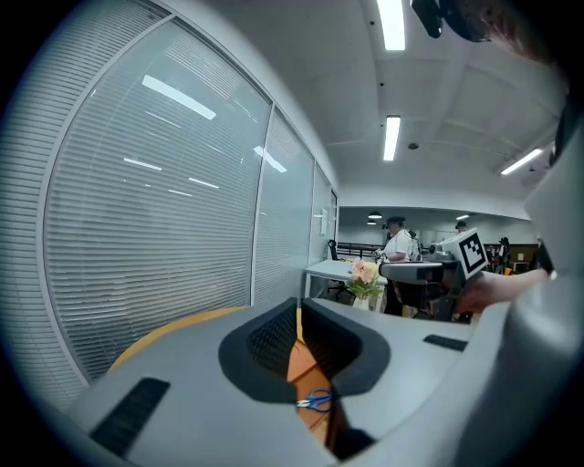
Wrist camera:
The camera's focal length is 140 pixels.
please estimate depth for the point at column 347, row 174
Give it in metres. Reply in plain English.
The picture puts the point at column 347, row 174 at a depth of 3.82m.

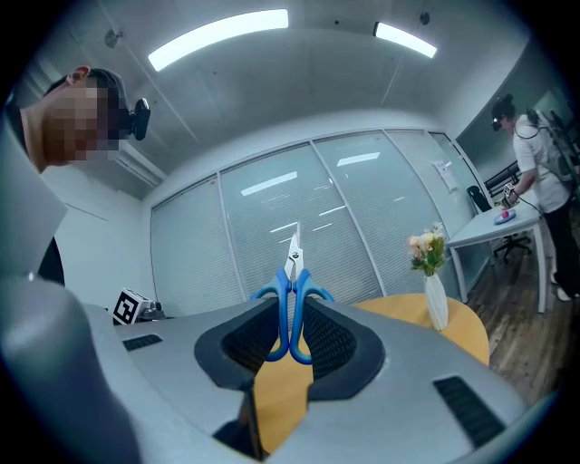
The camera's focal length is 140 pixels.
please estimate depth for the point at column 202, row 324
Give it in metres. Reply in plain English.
The picture puts the point at column 202, row 324 at a depth of 0.06m.

